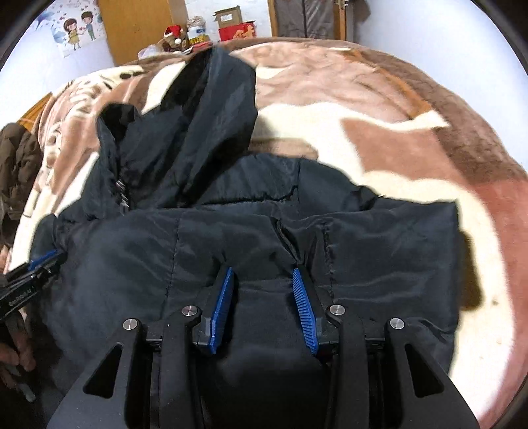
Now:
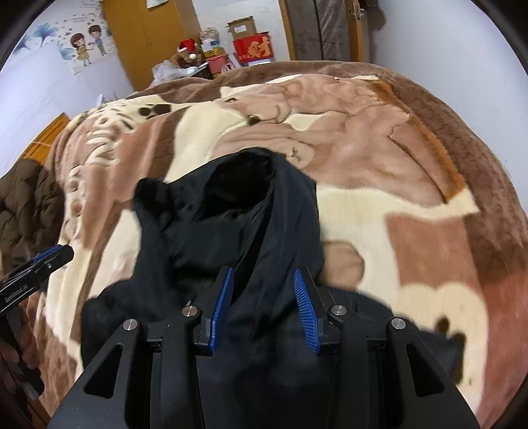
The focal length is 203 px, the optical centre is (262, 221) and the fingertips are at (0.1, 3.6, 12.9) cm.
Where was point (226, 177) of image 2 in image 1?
[180, 89]
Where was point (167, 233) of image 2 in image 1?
[121, 142]
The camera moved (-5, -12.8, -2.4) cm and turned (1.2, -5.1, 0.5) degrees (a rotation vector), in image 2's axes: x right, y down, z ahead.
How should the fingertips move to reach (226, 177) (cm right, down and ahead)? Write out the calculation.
In image 1: (180, 89)
Lens distortion: too large to triangulate
Depth by eye ~ 25.6 cm
Right of the camera ~ -4.7 cm
Down from the camera ~ -5.8 cm
Offset = (right, down, depth) - fingertips = (-4.7, -5.8, 25.6) - (0.1, 3.6, 12.9) = (-4.8, -9.4, 12.7) cm
Between the fingers? no
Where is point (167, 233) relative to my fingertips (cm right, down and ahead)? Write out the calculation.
In image 1: (121, 142)
Lens distortion: too large to triangulate
Depth by eye ~ 26.6 cm
Right of the camera ~ -13.5 cm
Down from the camera ~ 1.7 cm
Offset = (right, down, depth) - fingertips = (-13.5, 1.7, 26.6) - (0.1, 3.6, 12.9) = (-13.6, -1.9, 13.7) cm
Between the fingers? no
